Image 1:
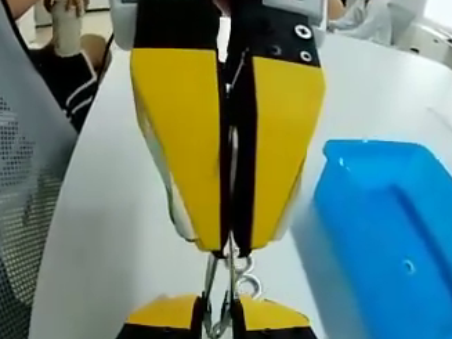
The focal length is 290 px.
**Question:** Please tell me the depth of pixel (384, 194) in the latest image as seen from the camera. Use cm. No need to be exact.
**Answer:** 25

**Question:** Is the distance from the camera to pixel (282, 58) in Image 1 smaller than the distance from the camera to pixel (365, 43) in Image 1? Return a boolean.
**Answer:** True

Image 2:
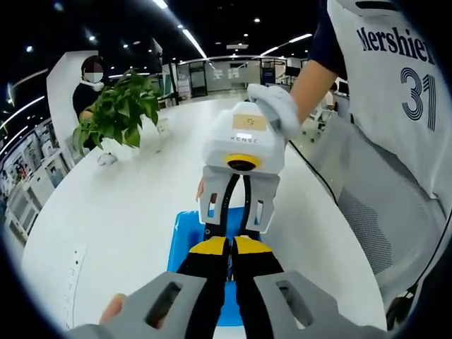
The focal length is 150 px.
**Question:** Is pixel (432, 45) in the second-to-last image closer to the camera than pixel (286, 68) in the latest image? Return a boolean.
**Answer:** True

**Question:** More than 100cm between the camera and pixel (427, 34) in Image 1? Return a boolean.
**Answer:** True

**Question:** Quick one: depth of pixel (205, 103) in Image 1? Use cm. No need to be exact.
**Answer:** 7

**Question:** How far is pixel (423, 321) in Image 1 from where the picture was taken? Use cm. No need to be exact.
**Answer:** 15

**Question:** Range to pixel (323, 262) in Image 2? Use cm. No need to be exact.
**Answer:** 17

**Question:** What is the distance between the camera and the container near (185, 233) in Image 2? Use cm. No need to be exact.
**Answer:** 22

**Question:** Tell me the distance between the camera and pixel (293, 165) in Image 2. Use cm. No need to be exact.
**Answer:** 39

